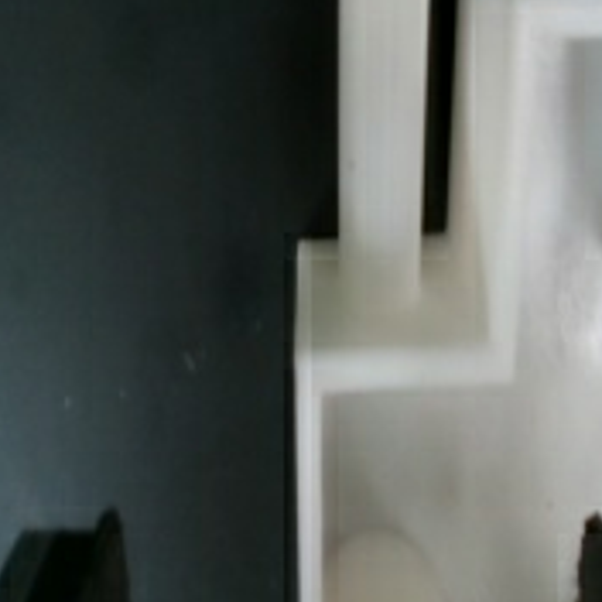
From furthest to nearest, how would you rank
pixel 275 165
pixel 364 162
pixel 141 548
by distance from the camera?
pixel 141 548 → pixel 275 165 → pixel 364 162

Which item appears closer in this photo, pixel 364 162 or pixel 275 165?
pixel 364 162

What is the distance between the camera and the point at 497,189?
84mm

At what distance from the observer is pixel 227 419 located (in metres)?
0.12

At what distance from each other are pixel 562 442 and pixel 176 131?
91 millimetres

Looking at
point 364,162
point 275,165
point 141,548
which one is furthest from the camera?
point 141,548

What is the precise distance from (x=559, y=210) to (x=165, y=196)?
0.08 meters

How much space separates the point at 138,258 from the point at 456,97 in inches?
2.64

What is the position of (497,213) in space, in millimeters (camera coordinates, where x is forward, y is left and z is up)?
(84, -31, 8)

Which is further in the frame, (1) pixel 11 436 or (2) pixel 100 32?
(1) pixel 11 436

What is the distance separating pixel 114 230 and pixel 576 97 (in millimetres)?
93

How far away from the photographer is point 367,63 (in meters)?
0.09

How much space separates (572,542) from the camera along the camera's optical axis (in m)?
0.12

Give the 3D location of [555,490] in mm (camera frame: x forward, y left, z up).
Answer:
(122, -58, -24)

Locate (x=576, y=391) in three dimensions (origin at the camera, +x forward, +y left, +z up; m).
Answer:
(0.116, -0.060, -0.011)

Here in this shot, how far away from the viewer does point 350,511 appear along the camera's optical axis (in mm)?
123

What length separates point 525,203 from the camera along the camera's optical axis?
0.11 m

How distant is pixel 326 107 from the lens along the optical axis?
106 mm

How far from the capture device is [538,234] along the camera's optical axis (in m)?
0.11

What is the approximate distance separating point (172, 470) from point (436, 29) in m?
0.08

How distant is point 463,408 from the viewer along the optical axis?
11.8 centimetres

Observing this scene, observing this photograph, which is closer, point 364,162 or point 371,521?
point 364,162
